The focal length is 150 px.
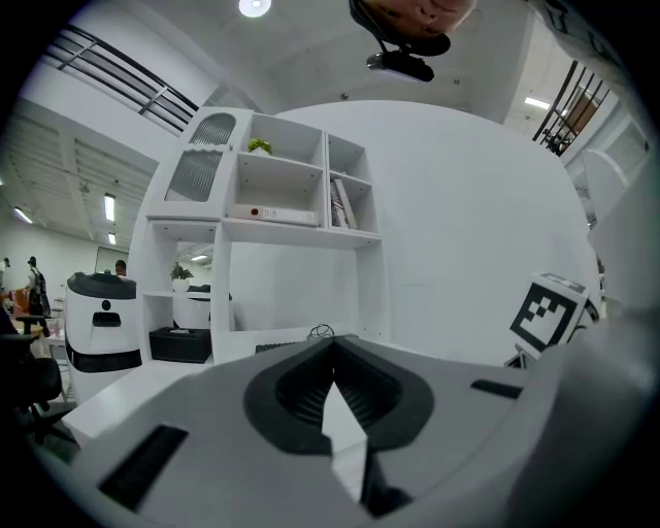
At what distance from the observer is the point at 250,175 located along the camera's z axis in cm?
62.9

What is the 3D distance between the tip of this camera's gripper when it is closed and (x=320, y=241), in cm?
63.3

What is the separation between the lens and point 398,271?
87.4cm

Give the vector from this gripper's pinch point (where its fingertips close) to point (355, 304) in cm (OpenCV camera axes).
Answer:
(15.2, 19.5, 84.3)

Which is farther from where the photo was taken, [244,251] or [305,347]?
[244,251]

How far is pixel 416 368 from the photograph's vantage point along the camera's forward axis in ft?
0.201

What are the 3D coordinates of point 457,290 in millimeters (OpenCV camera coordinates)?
(726, 142, 732)

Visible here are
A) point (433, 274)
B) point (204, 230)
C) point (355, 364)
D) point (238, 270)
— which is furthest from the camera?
point (238, 270)

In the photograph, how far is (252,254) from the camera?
4.402 feet

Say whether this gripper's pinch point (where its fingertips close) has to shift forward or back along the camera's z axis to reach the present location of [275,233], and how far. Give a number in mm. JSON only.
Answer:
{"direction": "forward", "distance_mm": 483}

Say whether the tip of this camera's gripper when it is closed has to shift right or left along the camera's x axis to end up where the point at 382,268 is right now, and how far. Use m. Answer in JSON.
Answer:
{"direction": "right", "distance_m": 0.240}

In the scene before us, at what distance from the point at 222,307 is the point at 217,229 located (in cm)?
27.6

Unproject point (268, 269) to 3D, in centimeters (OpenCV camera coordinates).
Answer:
(-51.1, 3.6, 124.4)

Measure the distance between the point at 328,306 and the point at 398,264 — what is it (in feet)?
1.723

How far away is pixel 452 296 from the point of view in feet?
2.422

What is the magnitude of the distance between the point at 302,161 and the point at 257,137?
30.5 cm

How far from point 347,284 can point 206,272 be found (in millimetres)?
4847

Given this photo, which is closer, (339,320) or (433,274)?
(433,274)

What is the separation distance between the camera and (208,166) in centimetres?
43.4

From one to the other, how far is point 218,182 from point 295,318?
0.958m

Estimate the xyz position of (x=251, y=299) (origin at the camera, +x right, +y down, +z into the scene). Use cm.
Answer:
(-69.6, 30.3, 126.9)

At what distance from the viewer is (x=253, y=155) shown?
1.701ft

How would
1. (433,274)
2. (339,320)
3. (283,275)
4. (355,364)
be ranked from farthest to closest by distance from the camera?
(283,275)
(339,320)
(433,274)
(355,364)

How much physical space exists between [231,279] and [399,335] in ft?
5.021

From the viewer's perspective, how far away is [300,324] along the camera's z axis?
1.073 metres

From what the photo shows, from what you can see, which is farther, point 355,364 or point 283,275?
point 283,275

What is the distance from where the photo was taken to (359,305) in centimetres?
86.0
